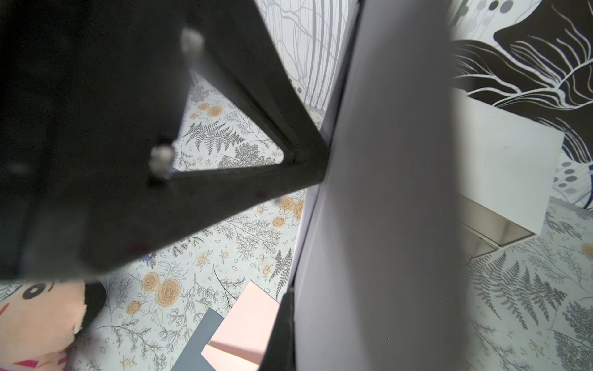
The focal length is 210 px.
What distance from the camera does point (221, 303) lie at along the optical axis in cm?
33.2

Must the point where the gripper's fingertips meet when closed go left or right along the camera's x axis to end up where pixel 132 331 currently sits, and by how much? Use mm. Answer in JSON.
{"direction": "left", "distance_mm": 250}

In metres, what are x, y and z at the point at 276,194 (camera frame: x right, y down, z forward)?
(-0.006, 0.003, 0.071)

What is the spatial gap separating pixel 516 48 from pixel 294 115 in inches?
16.64

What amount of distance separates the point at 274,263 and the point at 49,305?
0.299 m

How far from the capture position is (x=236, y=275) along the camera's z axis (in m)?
0.351

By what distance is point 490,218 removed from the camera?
236mm

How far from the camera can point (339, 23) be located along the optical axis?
0.398 meters

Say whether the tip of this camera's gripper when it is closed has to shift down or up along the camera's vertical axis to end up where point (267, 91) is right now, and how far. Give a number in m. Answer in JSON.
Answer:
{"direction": "up", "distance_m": 0.076}

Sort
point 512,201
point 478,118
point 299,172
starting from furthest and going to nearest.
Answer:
point 478,118
point 512,201
point 299,172

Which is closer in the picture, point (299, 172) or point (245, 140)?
point (299, 172)

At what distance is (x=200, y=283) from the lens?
34.9 cm

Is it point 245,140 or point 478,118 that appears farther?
point 245,140

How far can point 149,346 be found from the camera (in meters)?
0.309

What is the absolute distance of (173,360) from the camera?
30.0 centimetres

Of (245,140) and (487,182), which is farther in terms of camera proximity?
(245,140)

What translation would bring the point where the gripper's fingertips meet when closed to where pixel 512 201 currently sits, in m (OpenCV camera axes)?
(0.244, -0.034, 0.135)

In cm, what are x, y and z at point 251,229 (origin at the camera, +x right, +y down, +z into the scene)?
(-7.8, 7.6, 38.9)

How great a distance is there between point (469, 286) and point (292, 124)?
1.326ft

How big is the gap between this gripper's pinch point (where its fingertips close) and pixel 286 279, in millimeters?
265

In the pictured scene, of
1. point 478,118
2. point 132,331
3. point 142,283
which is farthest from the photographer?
point 142,283

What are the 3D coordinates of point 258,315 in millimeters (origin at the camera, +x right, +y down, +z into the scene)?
(-54, 186, 320)

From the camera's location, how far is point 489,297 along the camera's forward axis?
1.022 feet

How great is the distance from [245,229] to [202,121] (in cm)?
31.6

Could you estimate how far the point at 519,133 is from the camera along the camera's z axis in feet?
0.904

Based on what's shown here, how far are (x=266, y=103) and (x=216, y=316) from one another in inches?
13.92

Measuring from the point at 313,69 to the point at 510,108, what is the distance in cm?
37.4
